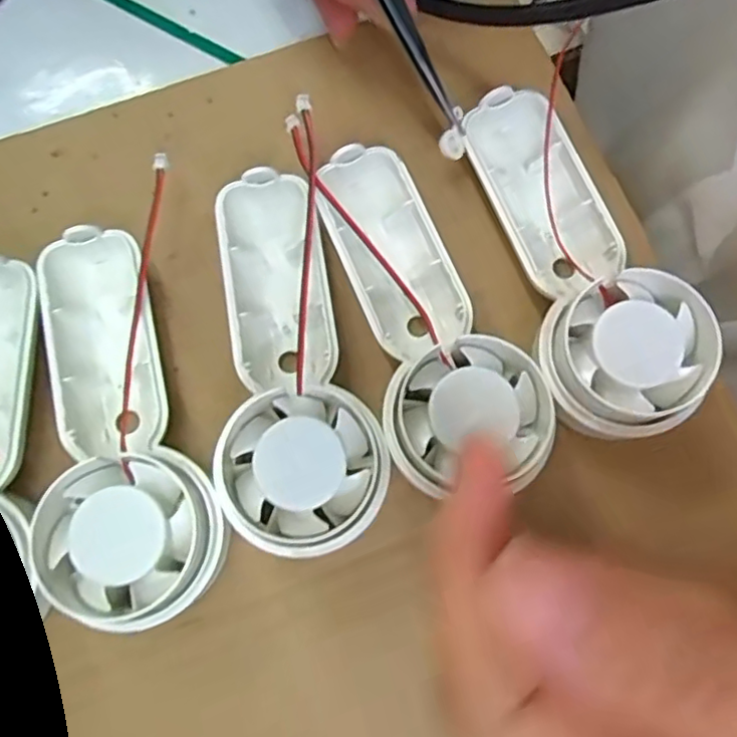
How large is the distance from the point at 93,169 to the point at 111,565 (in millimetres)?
131

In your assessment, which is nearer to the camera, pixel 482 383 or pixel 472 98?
pixel 482 383

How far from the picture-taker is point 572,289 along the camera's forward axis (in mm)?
195

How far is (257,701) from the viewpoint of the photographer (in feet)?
0.57

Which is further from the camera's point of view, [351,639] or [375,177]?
[375,177]

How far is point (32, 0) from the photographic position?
0.23 meters

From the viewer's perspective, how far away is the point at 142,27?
22.4 cm

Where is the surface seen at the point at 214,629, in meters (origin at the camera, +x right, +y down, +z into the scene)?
(-0.043, 0.073, 0.176)

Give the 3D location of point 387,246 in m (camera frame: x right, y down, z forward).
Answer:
(0.006, -0.040, 0.205)

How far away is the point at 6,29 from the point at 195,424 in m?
0.16

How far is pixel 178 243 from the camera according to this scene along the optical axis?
0.665 feet

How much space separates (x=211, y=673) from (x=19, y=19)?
230 mm

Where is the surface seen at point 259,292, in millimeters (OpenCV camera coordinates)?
(-35, -24, 199)

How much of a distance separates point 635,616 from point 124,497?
122mm

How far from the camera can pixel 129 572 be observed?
0.16 meters

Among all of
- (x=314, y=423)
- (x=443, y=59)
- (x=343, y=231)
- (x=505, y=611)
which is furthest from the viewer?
(x=443, y=59)

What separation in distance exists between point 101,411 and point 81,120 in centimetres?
10.1

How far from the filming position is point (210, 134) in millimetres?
212

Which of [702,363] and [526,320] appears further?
[526,320]

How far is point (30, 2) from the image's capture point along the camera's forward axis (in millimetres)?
224

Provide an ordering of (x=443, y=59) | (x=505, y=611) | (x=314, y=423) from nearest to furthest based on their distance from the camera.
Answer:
1. (x=505, y=611)
2. (x=314, y=423)
3. (x=443, y=59)

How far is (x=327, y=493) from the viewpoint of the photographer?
0.533 feet

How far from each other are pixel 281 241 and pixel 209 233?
0.083 feet
